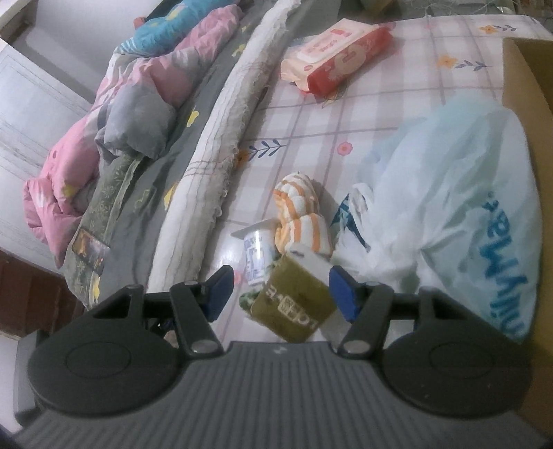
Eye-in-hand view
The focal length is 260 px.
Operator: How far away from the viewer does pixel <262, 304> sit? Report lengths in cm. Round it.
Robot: 19 cm
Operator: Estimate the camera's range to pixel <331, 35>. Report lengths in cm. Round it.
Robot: 36 cm
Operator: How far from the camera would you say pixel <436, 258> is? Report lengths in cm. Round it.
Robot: 12 cm
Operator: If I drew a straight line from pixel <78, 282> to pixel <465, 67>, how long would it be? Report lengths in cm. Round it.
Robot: 93 cm
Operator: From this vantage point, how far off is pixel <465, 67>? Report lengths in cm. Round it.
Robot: 25 cm
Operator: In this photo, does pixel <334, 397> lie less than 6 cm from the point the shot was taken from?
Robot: yes
